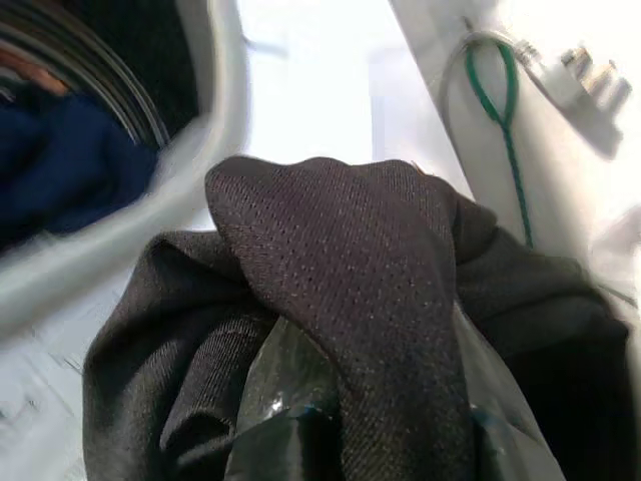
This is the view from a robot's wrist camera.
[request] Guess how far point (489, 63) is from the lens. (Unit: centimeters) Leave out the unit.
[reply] 29.8
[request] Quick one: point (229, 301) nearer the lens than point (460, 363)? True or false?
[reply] false
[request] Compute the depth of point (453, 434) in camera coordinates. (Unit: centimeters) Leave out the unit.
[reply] 5.4
